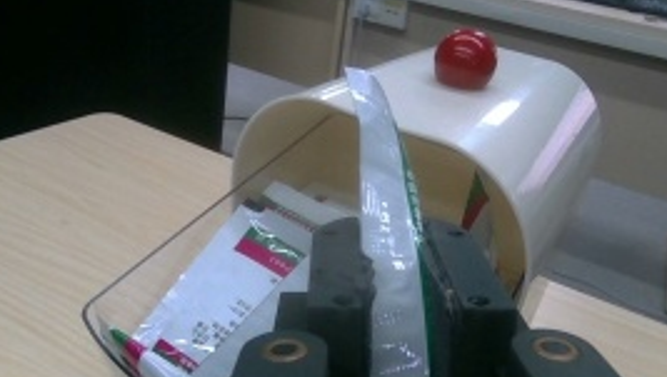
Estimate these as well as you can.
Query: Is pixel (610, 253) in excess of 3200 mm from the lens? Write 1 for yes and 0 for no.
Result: 0
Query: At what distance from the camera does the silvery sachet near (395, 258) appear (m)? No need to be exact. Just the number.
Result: 0.09
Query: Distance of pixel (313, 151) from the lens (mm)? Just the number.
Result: 271
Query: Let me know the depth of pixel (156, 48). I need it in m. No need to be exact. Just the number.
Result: 1.22
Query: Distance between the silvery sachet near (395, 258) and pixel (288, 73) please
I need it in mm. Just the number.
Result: 1718
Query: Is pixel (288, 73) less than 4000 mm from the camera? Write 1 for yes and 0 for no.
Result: 1
